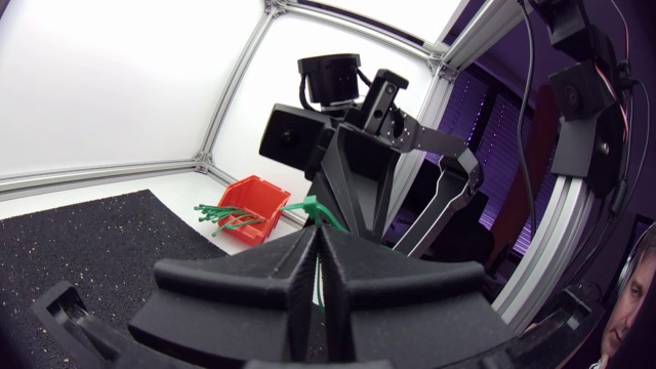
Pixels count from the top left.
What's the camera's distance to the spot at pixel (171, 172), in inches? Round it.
The camera is 28 in from the spot at pixel (171, 172).
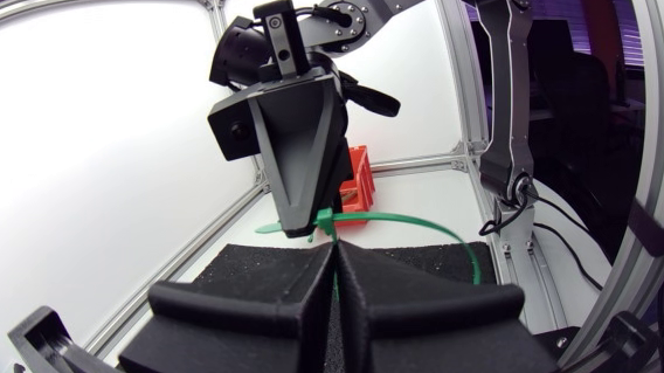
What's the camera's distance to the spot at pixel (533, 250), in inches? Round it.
The camera is 12 in from the spot at pixel (533, 250).
